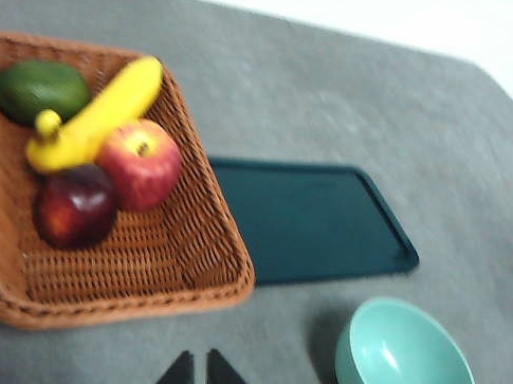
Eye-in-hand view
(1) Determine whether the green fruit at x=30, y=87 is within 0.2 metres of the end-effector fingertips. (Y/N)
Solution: N
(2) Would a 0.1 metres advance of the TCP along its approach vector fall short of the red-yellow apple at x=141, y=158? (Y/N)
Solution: Y
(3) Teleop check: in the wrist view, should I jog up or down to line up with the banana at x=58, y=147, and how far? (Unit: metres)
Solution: up 0.016 metres
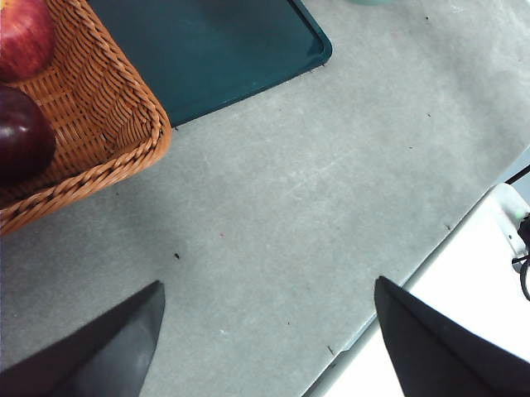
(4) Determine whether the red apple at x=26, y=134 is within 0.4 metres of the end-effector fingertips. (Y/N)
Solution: Y
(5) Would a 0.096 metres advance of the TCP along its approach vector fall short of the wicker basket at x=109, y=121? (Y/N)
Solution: Y
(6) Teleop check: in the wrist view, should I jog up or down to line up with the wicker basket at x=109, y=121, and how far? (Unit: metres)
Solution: up 0.022 metres
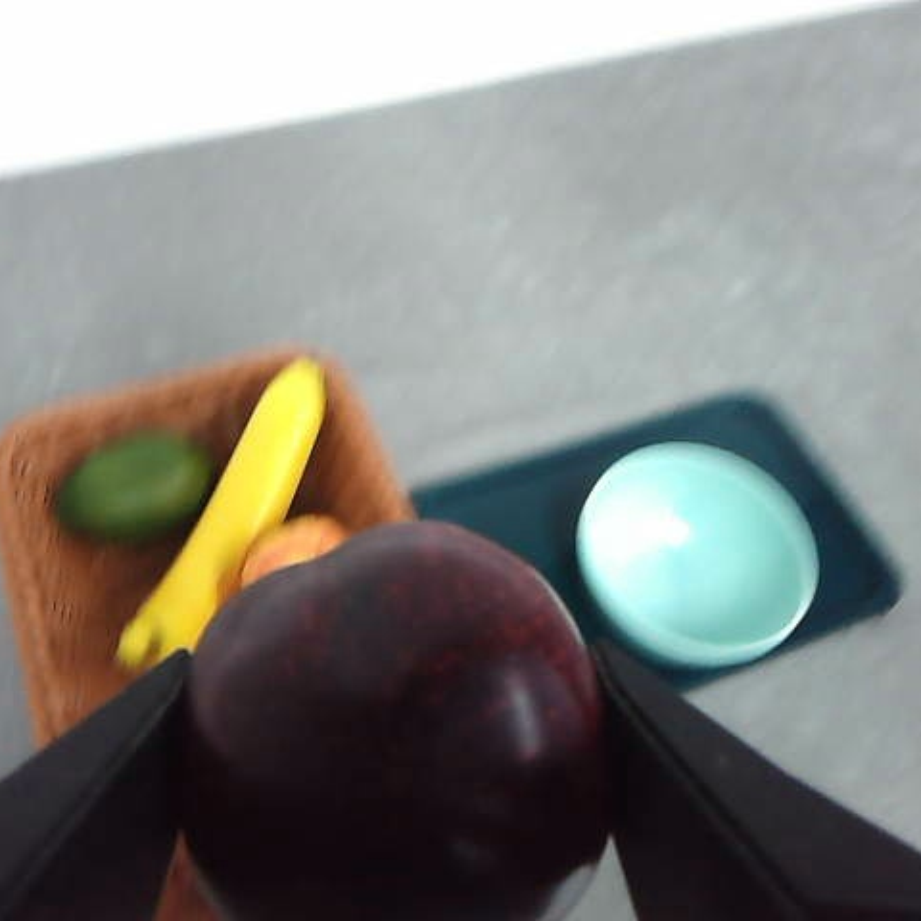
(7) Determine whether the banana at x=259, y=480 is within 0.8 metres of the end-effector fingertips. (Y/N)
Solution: Y
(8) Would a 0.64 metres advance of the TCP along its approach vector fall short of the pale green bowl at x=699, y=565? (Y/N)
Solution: N
